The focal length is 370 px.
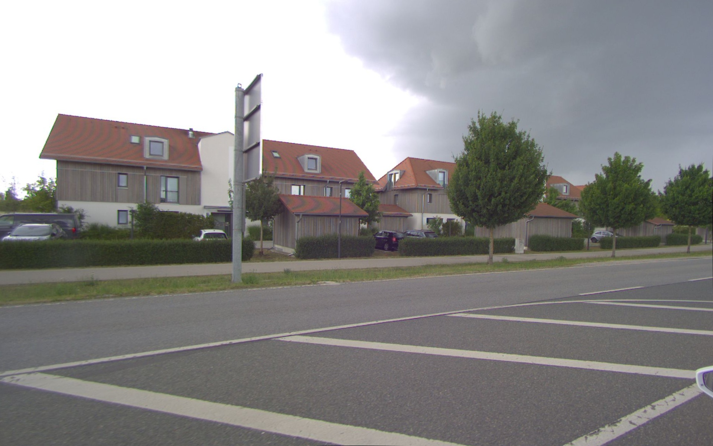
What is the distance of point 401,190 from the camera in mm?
46165

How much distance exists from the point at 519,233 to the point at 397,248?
534 inches

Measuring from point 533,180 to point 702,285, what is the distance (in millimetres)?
9169

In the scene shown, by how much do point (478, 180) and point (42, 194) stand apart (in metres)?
36.9

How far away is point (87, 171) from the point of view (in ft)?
92.0

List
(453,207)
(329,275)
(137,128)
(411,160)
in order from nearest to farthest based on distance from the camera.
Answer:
(329,275) → (453,207) → (137,128) → (411,160)

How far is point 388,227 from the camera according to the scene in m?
42.1

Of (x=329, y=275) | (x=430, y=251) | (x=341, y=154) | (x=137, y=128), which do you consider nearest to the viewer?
(x=329, y=275)

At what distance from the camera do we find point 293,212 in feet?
70.6

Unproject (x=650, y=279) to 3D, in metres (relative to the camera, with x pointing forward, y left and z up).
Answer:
(10.58, -8.42, -1.50)

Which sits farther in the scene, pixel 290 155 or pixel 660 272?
pixel 290 155

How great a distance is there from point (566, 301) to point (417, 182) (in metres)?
36.5

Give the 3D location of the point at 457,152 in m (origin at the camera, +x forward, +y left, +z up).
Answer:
(19.42, -5.20, 3.74)

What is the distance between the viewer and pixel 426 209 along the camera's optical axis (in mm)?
44629

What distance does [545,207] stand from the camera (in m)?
33.3

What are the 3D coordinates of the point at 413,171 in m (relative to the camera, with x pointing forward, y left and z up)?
(45.16, -6.69, 6.39)

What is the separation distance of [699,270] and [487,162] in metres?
8.87

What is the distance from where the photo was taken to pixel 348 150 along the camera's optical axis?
1742 inches

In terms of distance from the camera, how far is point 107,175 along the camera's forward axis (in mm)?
28651

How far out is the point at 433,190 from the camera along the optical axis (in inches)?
1771

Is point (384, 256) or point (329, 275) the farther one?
point (384, 256)

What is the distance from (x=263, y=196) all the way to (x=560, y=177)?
59.2m

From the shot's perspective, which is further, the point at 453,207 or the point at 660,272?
the point at 453,207
